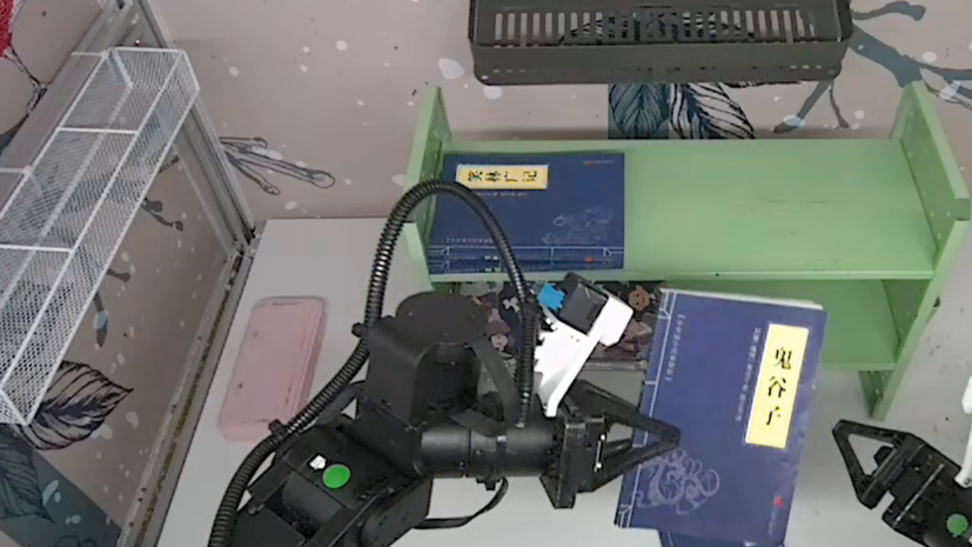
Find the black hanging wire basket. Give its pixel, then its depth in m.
(537, 20), 0.949 m
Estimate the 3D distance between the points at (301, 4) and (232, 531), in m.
0.741
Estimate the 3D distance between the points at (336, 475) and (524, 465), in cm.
12.7
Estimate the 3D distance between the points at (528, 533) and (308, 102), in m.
0.619
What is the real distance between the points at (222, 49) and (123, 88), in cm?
15.4
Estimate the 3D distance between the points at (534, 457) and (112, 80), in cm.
68.4
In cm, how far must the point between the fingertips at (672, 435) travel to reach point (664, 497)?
4.7
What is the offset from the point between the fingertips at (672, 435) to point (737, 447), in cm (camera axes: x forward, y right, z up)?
0.4, 4.8, -0.9
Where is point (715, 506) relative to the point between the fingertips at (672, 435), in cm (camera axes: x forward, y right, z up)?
1.0, 3.3, -5.4
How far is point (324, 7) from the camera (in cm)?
101.9
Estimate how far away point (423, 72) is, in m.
1.084
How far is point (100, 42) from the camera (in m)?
0.918
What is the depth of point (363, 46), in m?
1.058
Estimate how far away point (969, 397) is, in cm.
66.6
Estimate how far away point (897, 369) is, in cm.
92.3
